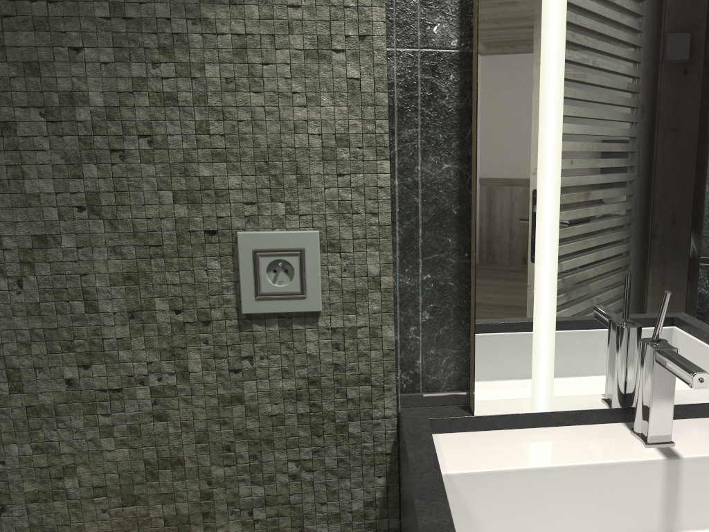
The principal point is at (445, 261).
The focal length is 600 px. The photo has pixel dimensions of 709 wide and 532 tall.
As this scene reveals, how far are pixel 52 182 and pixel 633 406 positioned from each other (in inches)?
38.3

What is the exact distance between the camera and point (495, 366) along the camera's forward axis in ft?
3.22

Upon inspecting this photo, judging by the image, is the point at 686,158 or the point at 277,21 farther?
the point at 686,158

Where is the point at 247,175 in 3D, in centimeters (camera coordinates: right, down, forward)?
(-30, -13, 92)

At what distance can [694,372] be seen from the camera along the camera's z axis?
0.83 m

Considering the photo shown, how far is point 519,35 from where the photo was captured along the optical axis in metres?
0.89

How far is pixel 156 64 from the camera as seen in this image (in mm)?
877

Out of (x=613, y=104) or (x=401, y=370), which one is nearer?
(x=613, y=104)

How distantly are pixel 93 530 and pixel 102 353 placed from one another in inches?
11.9

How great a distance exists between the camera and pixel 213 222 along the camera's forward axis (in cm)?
92

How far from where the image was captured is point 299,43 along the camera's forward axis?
0.89 metres

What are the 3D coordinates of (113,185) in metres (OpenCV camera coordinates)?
(-0.49, -0.11, 0.90)

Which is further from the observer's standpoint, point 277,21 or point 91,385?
point 91,385

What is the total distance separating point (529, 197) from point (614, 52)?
0.82 feet

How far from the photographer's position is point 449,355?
1.01 metres

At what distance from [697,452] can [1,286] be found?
42.4 inches

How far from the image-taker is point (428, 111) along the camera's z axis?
3.09ft

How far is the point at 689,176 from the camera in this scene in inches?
38.1

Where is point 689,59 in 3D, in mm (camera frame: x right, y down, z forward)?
(377, -312, 934)

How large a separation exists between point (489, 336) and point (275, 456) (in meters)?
0.41

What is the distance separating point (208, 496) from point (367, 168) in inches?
23.7
